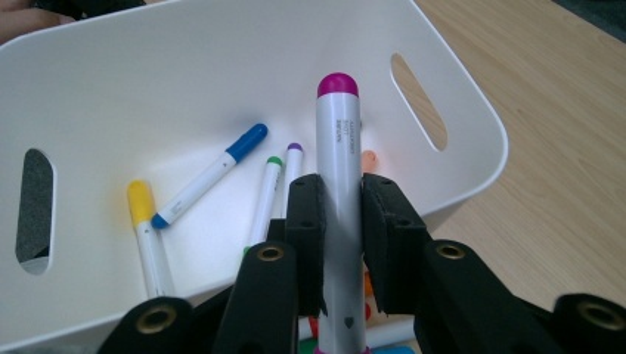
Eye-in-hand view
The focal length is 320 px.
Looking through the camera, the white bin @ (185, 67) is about 0.244 m away.
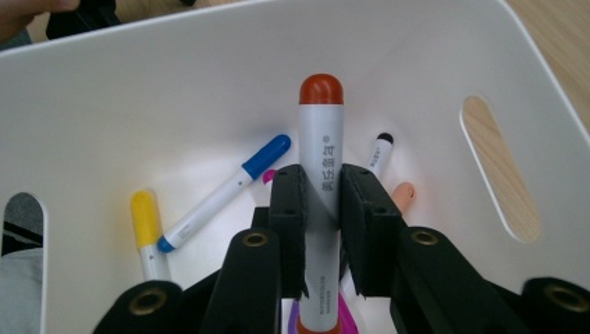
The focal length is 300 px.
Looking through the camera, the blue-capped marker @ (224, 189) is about 0.247 m away.
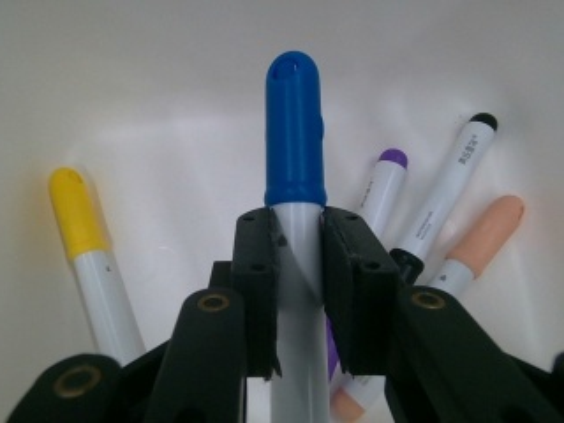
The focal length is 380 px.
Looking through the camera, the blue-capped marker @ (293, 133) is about 0.093 m away.
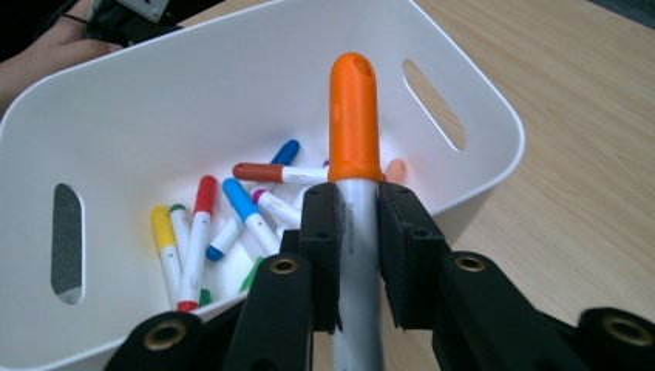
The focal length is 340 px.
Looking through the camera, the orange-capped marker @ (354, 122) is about 0.114 m away.
